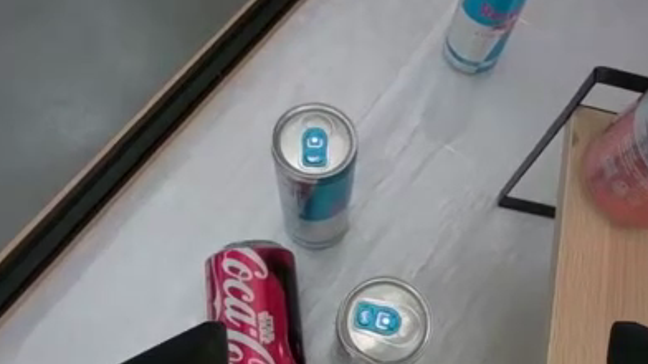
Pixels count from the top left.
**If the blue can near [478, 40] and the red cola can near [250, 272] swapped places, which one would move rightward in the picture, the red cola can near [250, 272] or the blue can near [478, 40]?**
the red cola can

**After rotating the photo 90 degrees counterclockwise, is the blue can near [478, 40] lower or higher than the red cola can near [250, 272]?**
higher

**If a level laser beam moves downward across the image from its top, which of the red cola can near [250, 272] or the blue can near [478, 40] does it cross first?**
the blue can

